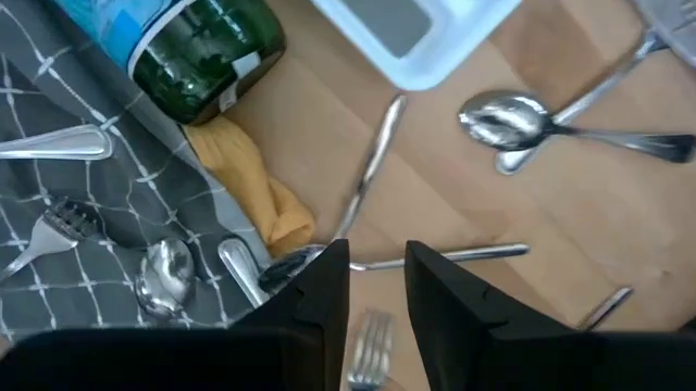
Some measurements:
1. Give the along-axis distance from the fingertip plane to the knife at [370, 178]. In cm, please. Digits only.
14.5
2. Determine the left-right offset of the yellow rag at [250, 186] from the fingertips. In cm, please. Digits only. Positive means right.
-7.2
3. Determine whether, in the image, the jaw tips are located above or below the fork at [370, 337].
Above
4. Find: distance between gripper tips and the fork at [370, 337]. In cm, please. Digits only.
21.4
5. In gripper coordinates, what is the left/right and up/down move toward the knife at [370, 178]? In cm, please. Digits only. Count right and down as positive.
(0.7, 2.3)
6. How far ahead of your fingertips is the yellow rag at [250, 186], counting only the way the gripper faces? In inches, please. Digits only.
4.7
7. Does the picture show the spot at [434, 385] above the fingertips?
Nope
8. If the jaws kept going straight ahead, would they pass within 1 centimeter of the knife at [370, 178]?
Nope
